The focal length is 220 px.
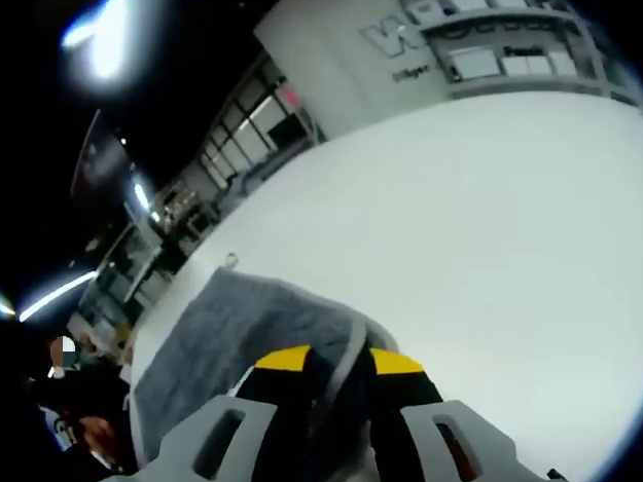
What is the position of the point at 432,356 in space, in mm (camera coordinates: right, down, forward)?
(60, 63, 96)

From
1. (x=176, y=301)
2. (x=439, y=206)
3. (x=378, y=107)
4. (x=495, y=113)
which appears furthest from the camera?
(x=378, y=107)

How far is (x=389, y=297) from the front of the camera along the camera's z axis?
0.476 feet

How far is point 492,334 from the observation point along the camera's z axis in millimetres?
82

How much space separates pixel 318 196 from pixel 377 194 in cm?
14.3

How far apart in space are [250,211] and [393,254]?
0.586 meters

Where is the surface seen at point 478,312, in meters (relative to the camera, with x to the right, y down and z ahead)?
(0.090, 0.041, 0.097)

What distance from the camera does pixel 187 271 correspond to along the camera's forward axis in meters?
0.630

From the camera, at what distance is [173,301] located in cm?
48.6

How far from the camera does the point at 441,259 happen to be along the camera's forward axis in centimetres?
14.1

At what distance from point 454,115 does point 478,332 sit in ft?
1.669

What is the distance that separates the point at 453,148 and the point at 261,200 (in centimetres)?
58.2

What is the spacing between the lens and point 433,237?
0.162 m

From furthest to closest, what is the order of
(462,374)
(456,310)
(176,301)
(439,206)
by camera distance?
1. (176,301)
2. (439,206)
3. (456,310)
4. (462,374)

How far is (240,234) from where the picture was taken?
0.518 m

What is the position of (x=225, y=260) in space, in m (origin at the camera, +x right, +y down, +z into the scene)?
(-0.205, 0.040, 0.434)

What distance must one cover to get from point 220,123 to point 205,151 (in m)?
1.334

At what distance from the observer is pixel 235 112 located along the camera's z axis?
395.4 cm

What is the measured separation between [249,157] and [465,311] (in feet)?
17.952

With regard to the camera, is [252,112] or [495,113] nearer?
[495,113]

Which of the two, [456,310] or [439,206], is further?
[439,206]

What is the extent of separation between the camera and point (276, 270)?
27.2cm

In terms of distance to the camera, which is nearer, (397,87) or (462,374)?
(462,374)
